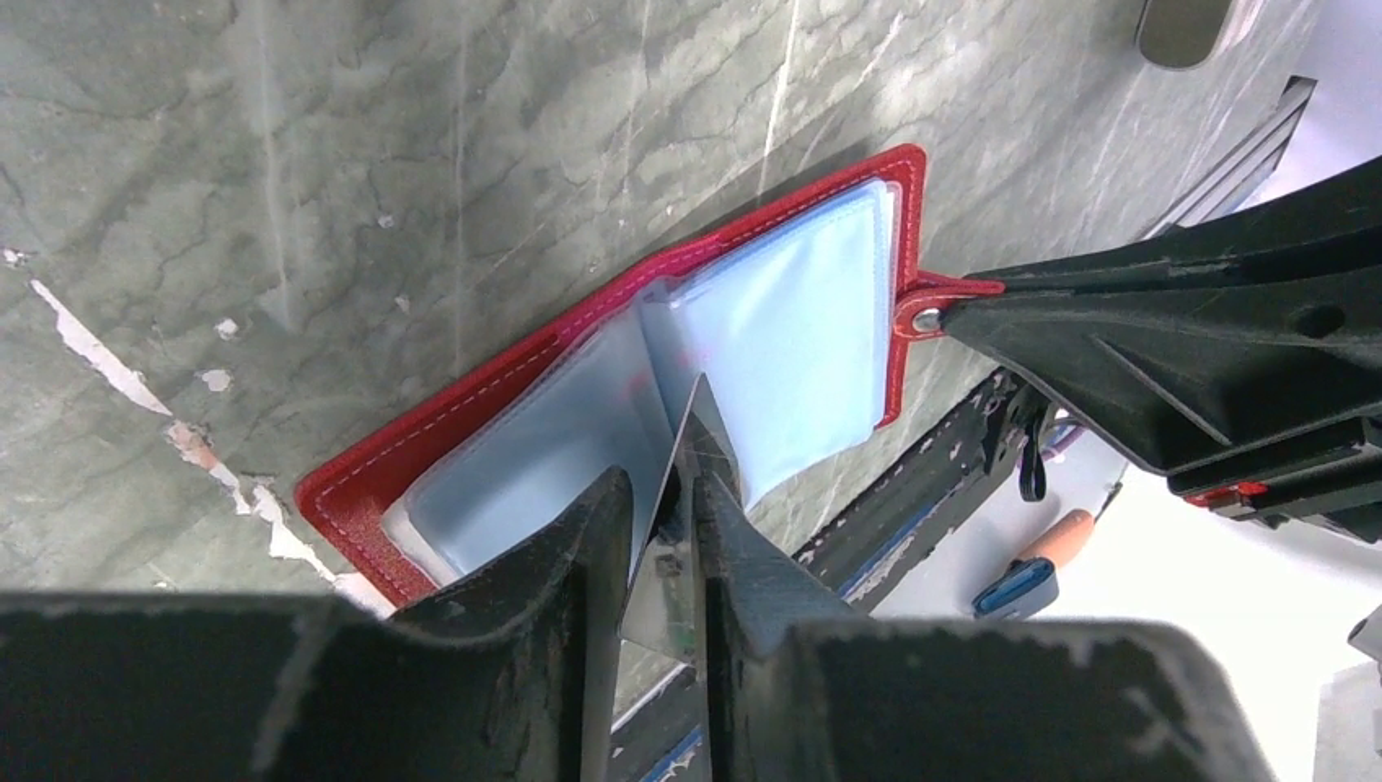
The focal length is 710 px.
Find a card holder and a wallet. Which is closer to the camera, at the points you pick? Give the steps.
Card holder: at (357, 484), depth ≈ 13.4 cm
Wallet: at (755, 310), depth ≈ 16.5 cm
Depths: 13.4 < 16.5
Answer: card holder
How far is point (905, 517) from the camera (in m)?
0.36
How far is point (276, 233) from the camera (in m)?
0.10
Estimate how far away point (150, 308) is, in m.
0.10
